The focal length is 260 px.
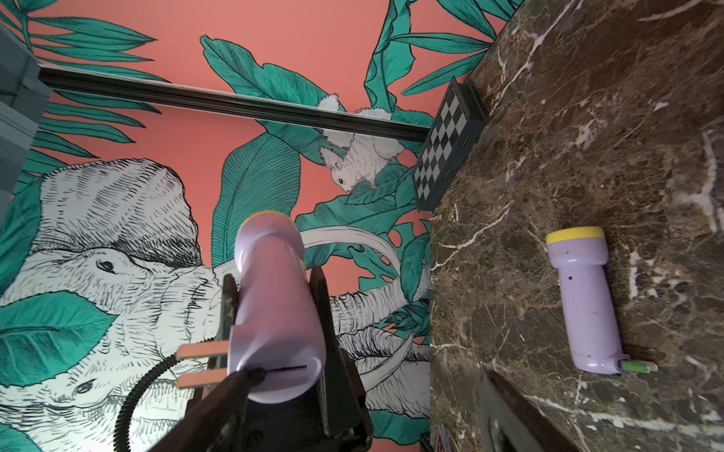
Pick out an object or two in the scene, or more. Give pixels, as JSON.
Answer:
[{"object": "plug", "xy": [208, 349]}]

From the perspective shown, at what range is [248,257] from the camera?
0.15 m

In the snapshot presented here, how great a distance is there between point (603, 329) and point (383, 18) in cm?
52.6

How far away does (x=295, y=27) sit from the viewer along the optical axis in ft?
1.65

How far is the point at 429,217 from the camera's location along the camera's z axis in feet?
2.18

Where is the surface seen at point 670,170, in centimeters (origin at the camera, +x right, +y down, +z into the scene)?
(24.7, -4.2, 21.2)

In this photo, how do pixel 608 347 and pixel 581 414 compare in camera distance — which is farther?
pixel 581 414

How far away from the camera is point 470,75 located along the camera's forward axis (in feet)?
1.74

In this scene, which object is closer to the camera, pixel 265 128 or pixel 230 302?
pixel 230 302

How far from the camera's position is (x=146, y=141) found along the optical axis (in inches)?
25.23

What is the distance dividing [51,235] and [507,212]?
2.948 ft

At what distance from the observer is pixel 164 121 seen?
2.162 ft

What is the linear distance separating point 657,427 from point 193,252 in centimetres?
74.4

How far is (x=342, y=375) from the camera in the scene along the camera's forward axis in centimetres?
13.3

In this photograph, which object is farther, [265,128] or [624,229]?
[265,128]

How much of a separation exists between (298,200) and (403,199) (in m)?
0.28

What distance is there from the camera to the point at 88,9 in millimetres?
493

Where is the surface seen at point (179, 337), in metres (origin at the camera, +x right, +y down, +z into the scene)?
(-0.396, 0.225, 0.564)
